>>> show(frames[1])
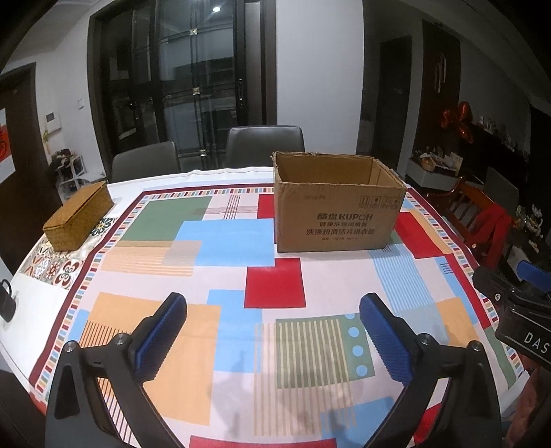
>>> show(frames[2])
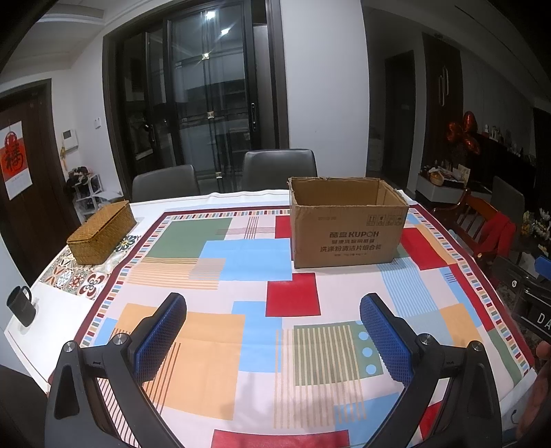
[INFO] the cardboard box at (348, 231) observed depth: 15.1 inches
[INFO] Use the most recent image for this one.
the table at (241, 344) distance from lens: 11.9 inches
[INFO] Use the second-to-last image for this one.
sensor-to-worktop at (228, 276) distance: 14.2 inches
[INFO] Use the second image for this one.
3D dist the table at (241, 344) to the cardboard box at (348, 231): 10.9 inches
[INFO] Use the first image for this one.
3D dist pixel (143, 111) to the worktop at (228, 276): 68.0 inches
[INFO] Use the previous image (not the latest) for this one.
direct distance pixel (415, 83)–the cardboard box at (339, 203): 107.7 inches
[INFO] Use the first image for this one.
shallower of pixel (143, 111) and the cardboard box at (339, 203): The cardboard box at (339, 203)
